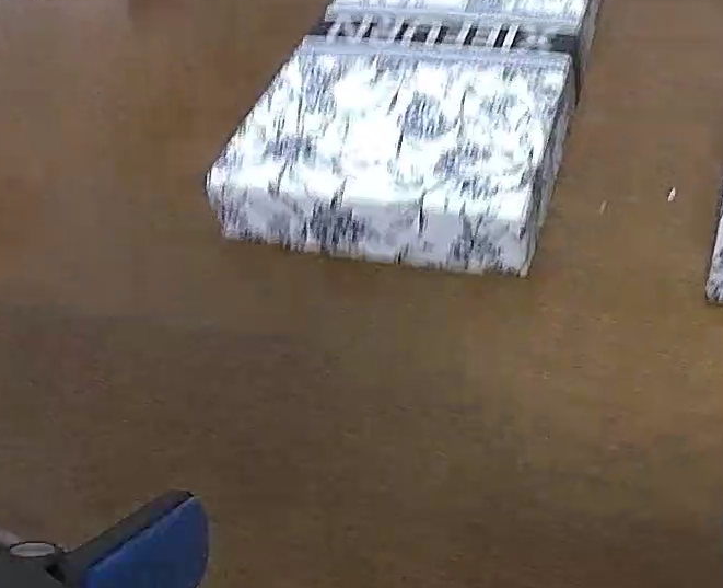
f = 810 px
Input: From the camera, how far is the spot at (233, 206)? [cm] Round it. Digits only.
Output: 40
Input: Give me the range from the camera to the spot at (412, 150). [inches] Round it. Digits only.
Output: 15
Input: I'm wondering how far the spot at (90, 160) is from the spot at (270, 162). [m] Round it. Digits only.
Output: 0.16
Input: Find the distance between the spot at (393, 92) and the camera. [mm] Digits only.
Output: 413
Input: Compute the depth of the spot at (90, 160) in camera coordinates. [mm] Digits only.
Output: 492
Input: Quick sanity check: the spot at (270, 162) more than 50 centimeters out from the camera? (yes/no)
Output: no
